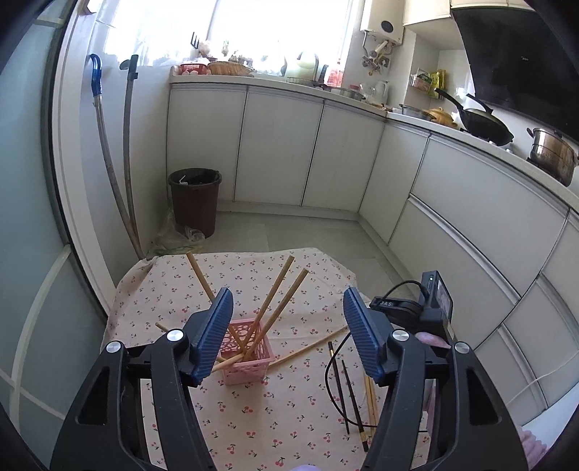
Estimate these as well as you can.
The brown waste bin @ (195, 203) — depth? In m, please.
around 0.914 metres
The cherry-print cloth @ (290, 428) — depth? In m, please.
around 0.258 metres
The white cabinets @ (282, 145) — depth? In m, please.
around 1.118 metres
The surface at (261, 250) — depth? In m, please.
around 1.074 metres
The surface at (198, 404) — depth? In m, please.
around 0.262 metres
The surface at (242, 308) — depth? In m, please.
around 0.447 metres
